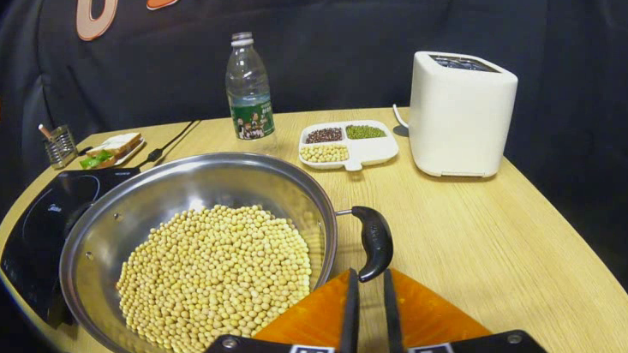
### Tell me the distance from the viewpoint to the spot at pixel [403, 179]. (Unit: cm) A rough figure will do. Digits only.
36

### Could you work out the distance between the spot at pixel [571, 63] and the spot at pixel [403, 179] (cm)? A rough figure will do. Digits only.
63

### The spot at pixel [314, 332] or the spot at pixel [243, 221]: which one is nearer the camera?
spot at pixel [314, 332]

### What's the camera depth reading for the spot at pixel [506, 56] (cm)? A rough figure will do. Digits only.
54

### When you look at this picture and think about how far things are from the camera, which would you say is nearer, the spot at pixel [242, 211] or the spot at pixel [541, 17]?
spot at pixel [242, 211]

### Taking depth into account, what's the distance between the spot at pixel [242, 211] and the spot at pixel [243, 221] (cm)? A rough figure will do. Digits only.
2

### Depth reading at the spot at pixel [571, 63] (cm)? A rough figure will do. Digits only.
41

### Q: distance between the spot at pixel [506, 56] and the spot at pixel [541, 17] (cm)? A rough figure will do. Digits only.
20

